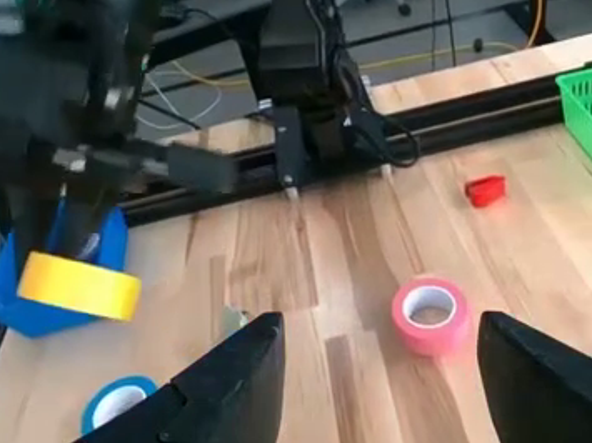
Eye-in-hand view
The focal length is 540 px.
width (the pink tape roll located at [431, 292])	0.060 m.
farther item, the yellow tape roll located at [70, 283] vs the blue tape roll located at [134, 382]	The blue tape roll.
depth of the pink tape roll located at [431, 292]	0.448 m.
